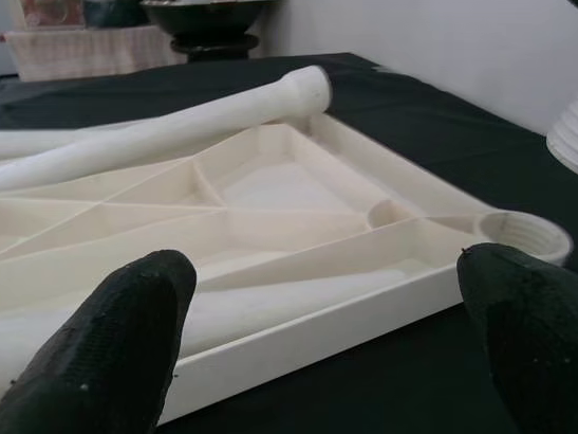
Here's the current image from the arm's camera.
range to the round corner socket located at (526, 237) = 26.3 centimeters
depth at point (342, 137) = 44.3 centimeters
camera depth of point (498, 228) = 27.3 centimeters
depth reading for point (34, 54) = 127.0 centimeters
